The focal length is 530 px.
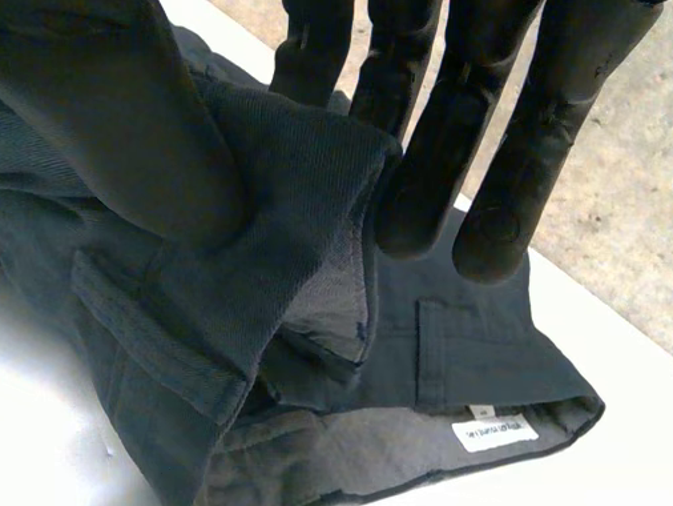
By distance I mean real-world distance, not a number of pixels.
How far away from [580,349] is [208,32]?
24.23 inches

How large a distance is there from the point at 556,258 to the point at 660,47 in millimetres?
266

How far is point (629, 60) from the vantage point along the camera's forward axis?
2.007 feet

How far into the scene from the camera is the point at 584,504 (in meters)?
0.28

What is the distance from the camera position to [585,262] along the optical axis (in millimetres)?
667

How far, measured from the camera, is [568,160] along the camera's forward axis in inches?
26.04

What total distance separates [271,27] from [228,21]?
7.3cm

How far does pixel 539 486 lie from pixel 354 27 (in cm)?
68.4

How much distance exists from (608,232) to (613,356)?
19.8 cm

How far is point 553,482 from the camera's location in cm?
28.6

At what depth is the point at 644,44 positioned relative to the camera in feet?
1.98

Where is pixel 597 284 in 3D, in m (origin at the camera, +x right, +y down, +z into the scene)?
(0.330, 0.040, 0.664)

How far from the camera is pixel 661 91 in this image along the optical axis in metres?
0.60

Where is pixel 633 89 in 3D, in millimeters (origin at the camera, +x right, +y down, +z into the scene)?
(344, -188, 614)

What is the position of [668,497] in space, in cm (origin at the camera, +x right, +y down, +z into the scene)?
(21.7, 16.0, 33.8)

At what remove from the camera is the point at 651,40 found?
599mm

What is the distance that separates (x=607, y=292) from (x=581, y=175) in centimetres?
15.0

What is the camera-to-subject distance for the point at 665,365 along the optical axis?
1.909 ft
